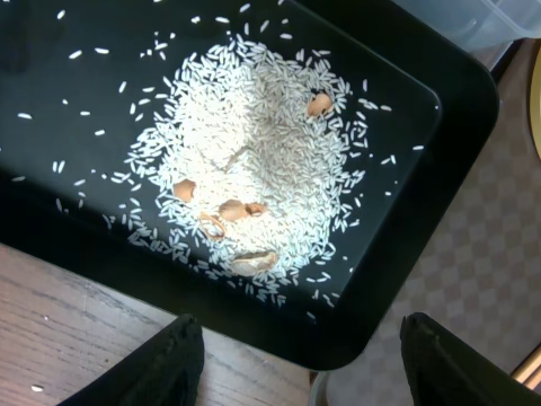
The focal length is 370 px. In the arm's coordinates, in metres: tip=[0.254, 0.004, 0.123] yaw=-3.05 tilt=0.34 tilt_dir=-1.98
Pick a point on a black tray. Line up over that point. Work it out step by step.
Black tray: pixel (7, 73)
Going straight down, the gripper lands at: (262, 226)
Error right in the picture ≈ -0.133 m
Error up in the picture ≈ 0.083 m
Picture right, in the arm's axes = (cos(yaw), sin(yaw)) = (cos(-3.05), sin(-3.05)) = (-0.996, -0.091)
Picture up, in the arm's axes = (-sin(yaw), cos(yaw)) = (0.091, -0.996)
Move = error right × picture right + error up × picture up = -0.133 × (-0.996, -0.091) + 0.083 × (0.091, -0.996) = (0.140, -0.071) m
New position = tip + move = (0.254, 0.004) + (0.140, -0.071) = (0.394, -0.067) m
Length of the move = √(0.140² + (-0.071)²) = 0.157 m
Lined up already (within 0.02 m)? 0.157 ≥ 0.02, so no
